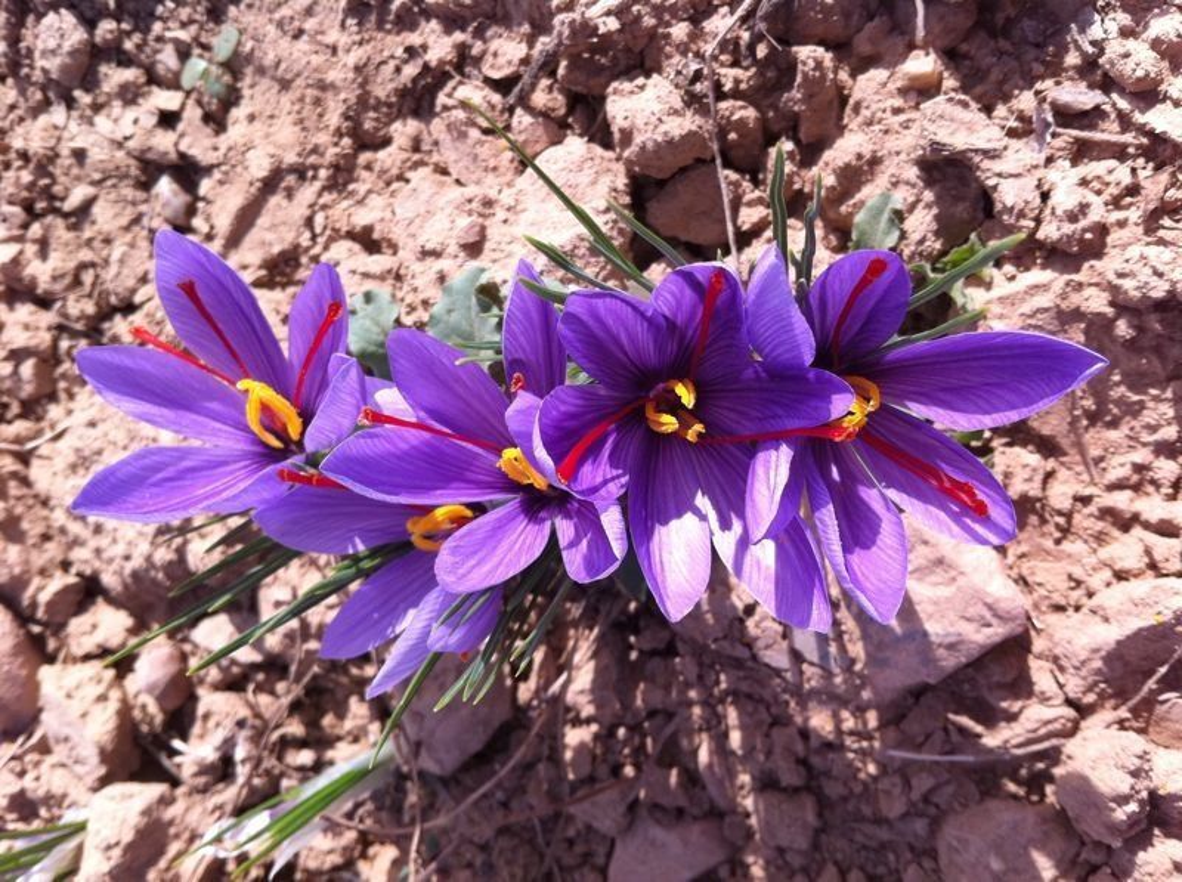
Q: How far should the jaws open to grab the saffron crocus flower located at (893, 421)? Round it.
A: ~6 centimetres
Q: Depth of the stone located at (941, 616) from the viewer? Round it.
A: ~21 centimetres
Q: For the green grass blade located at (566, 203) and the narrow grass-like leaf located at (300, 604), whose distance to the camera is larger?
A: the narrow grass-like leaf
Q: what length is the clump of flowers located at (569, 445)
Round it.
A: ~16 centimetres
